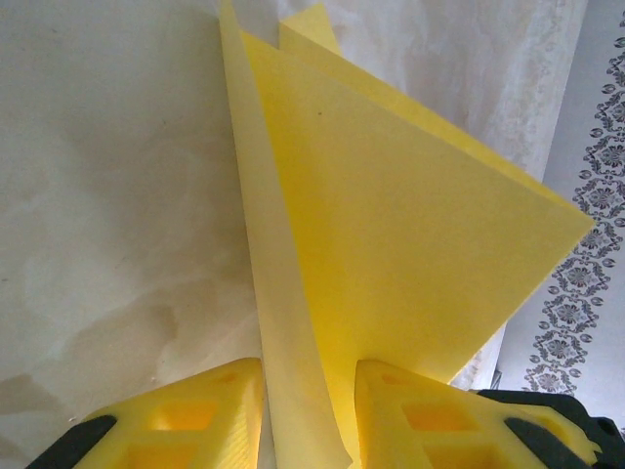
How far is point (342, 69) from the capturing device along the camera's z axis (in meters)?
0.10

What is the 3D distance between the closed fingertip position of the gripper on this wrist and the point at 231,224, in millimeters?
44

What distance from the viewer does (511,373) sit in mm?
638

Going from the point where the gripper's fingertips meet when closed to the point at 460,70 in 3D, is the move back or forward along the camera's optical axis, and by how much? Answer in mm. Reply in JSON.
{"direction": "forward", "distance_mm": 108}

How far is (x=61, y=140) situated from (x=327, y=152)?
2.03 inches

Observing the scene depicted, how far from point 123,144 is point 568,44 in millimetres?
548

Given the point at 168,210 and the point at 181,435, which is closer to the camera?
the point at 181,435

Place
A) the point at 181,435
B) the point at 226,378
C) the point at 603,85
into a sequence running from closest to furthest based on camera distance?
the point at 181,435
the point at 226,378
the point at 603,85

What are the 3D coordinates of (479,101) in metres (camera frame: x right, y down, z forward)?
(0.107, -0.085, 0.237)

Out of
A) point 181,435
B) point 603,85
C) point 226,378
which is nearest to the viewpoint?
point 181,435

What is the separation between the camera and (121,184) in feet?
0.25

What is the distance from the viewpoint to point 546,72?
381 mm

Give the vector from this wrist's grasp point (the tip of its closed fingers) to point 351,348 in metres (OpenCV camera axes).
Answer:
(0.011, -0.006, 0.005)

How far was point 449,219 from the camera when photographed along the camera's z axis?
8.1 centimetres

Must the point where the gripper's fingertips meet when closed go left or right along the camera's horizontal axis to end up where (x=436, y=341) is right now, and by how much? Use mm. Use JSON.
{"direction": "right", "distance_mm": 31}

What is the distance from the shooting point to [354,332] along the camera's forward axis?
3.85 inches

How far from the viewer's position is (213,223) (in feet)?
0.32

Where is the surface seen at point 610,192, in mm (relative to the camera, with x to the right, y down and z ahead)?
(429, -63, 535)

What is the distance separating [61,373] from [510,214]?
0.10m

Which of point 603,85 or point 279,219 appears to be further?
point 603,85

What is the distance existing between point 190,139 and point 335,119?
0.107 feet

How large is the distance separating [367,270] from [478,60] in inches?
7.38

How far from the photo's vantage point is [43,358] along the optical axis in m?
0.07

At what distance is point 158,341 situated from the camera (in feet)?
0.30

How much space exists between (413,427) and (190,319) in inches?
2.29

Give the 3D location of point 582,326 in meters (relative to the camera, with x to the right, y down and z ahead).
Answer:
(0.414, 0.133, 0.569)
